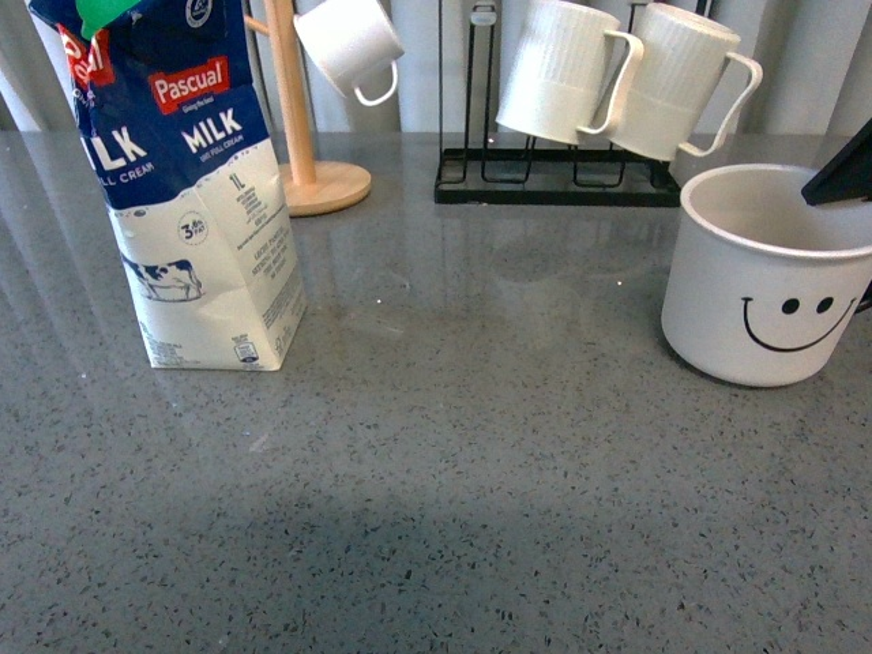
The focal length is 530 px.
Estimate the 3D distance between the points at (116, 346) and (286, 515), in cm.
17.6
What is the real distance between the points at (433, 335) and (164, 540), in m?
0.177
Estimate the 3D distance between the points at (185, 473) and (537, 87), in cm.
37.1
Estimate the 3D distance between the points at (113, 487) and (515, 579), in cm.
17.8
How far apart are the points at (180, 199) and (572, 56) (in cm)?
32.0
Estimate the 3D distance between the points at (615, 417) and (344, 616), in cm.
15.7
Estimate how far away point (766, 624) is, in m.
0.184
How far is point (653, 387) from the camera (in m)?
0.286
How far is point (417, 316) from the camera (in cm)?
34.7
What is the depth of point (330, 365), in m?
0.306
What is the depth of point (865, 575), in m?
0.199
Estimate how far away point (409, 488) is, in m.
0.233
